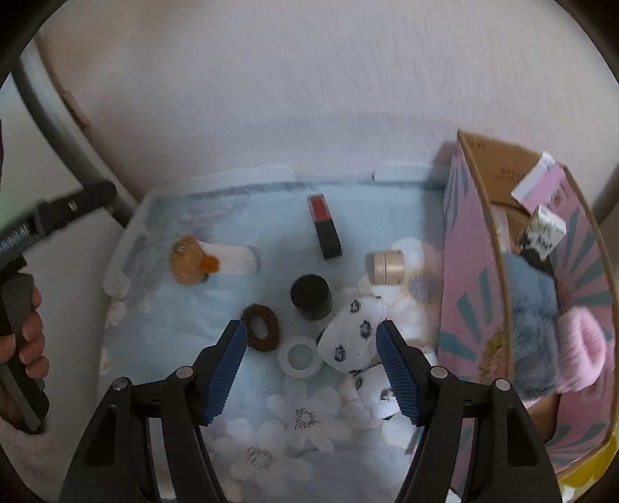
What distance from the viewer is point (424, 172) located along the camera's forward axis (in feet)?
0.915

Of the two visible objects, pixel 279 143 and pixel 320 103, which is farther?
pixel 279 143

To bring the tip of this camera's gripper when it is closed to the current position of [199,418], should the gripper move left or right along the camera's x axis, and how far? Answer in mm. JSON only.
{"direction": "left", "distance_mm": 37}

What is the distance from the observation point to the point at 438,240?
0.263m

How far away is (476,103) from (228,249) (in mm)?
344

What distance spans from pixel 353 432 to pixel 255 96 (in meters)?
0.367

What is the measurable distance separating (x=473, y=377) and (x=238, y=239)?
310 millimetres

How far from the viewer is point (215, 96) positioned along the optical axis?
8.59 inches

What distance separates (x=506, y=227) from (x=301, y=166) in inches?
11.20

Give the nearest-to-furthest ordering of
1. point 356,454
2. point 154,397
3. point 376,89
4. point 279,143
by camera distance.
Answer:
1. point 154,397
2. point 356,454
3. point 376,89
4. point 279,143

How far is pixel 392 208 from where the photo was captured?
0.296 metres

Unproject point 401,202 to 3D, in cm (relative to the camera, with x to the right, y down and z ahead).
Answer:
(12.3, -8.0, 29.8)

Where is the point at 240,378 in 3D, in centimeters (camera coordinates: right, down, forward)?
(-7.3, 12.2, 22.2)

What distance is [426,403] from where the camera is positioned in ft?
0.204

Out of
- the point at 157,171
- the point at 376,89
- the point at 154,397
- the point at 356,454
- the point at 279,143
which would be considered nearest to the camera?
the point at 154,397

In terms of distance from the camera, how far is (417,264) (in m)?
0.253

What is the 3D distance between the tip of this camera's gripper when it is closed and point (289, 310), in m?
0.127

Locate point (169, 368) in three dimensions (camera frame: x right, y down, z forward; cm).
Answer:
(-17.6, 13.3, 23.7)

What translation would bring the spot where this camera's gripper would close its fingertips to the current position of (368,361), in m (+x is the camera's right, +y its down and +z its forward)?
(0.048, 0.047, 0.055)

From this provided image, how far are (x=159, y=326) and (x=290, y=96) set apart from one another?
1.091ft

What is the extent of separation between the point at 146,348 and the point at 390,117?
1.403ft

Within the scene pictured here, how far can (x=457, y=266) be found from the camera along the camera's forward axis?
19.9cm

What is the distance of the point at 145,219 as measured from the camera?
35.9 cm

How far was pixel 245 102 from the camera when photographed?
8.98 inches

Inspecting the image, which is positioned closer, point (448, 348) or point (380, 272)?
point (448, 348)

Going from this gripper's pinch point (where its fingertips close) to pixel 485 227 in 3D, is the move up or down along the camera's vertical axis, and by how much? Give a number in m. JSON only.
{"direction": "up", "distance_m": 0.062}
